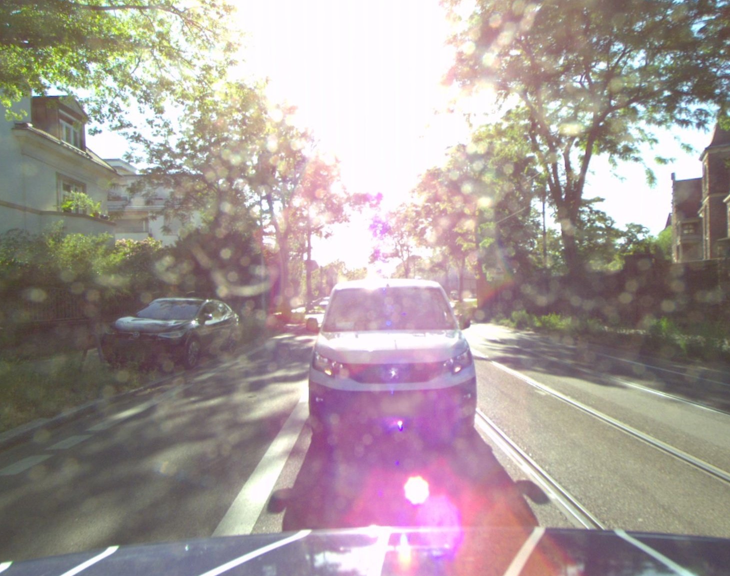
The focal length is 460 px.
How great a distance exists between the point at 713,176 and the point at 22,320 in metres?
67.5

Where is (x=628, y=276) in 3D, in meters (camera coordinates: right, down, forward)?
(10.38, -0.46, 17.33)

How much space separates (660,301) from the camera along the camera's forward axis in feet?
50.9

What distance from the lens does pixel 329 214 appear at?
128 ft

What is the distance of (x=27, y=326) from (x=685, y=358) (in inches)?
606

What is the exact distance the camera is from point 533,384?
8.15 metres

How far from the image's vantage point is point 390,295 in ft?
19.3

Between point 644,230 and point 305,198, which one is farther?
point 644,230

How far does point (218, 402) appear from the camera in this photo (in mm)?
7675

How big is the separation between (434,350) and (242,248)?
27.8 meters

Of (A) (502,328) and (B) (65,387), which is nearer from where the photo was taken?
(B) (65,387)

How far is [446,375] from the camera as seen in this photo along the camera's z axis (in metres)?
4.32

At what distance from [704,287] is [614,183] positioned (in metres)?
6.39

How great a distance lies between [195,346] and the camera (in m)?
10.7

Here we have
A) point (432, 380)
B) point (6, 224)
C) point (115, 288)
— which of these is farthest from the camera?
point (6, 224)

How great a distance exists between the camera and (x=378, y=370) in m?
4.34

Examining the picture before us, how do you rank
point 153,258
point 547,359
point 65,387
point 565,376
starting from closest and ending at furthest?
point 65,387, point 565,376, point 547,359, point 153,258

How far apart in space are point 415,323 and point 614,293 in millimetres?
15393

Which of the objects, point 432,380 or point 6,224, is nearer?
point 432,380

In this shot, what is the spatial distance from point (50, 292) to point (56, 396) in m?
6.60

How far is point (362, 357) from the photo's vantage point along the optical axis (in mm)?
4582

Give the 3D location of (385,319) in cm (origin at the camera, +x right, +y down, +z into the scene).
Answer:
(28, 40, 564)

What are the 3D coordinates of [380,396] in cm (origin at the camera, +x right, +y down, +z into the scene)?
(16, 101, 418)
